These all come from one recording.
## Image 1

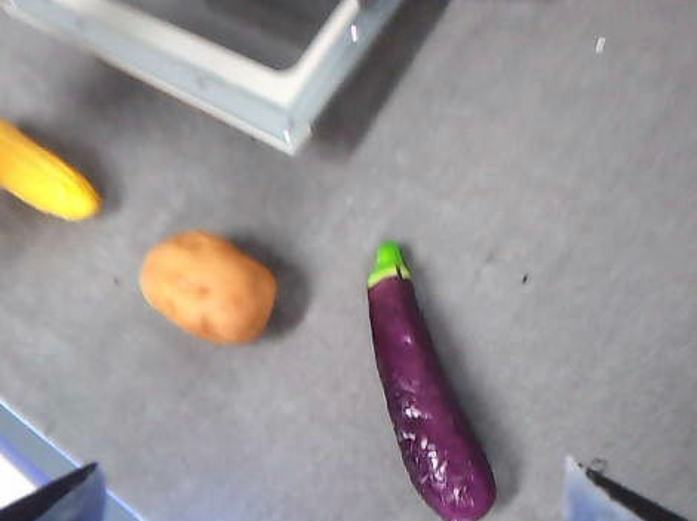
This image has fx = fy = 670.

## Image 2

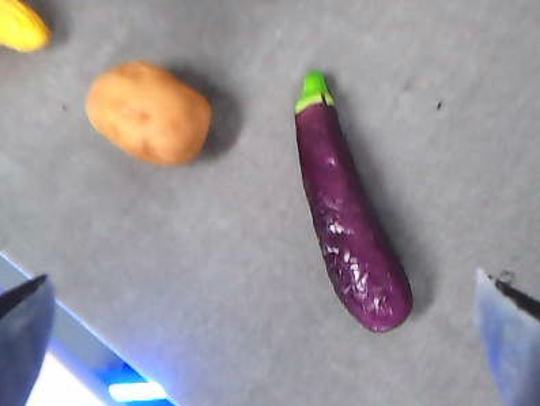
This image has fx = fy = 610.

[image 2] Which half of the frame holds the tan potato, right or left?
Left.
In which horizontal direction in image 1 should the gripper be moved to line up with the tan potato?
Left.
